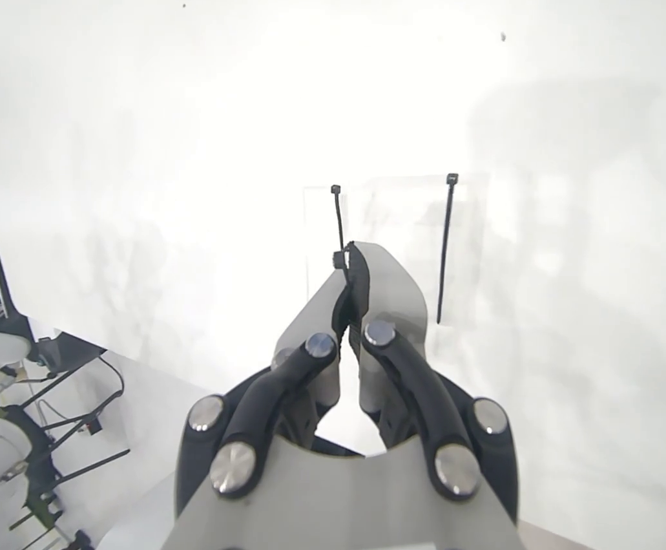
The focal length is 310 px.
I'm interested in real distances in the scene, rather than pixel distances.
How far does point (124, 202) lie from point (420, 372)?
0.379 metres

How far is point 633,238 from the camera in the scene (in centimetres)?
13.0

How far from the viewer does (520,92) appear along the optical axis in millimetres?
140

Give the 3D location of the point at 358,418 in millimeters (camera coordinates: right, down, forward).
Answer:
(24, 117, 239)

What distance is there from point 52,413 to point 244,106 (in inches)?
152.02

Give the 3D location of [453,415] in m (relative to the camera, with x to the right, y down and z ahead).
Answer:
(0.028, 0.032, 0.065)

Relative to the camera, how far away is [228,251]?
27.2 centimetres

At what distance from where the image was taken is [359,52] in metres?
0.175

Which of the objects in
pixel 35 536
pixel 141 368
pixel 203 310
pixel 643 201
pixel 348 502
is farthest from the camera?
pixel 35 536

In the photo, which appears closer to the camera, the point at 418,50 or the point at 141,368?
the point at 418,50

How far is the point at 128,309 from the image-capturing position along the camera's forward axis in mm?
384

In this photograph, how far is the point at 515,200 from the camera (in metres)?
0.152

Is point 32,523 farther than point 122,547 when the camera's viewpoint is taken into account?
Yes

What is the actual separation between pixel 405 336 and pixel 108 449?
3.545 meters

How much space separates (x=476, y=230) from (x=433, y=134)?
62mm

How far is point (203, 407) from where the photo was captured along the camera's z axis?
74 millimetres

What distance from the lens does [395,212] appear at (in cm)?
18.7
